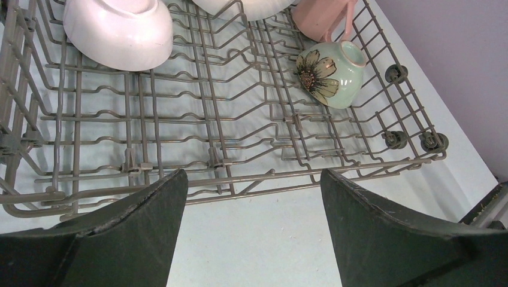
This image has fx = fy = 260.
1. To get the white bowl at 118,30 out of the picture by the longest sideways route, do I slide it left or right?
Right.
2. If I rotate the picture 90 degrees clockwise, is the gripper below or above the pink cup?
Above.
